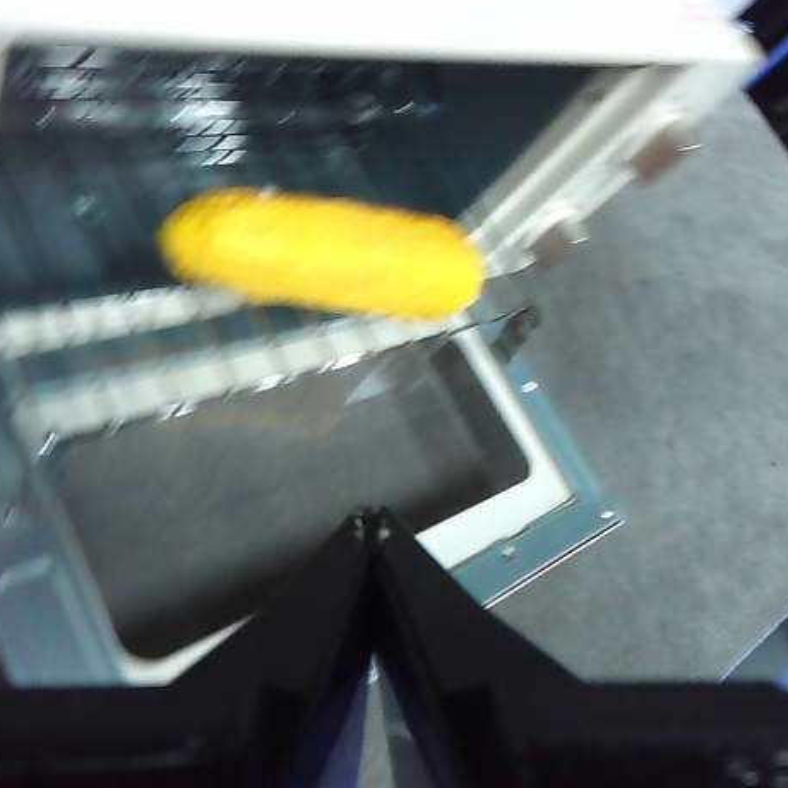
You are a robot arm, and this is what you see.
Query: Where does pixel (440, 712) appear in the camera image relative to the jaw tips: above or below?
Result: below
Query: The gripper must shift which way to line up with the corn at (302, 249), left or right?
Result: left
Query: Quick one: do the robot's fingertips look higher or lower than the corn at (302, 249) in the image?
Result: lower
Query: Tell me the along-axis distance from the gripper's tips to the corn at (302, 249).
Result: about 19.1 cm
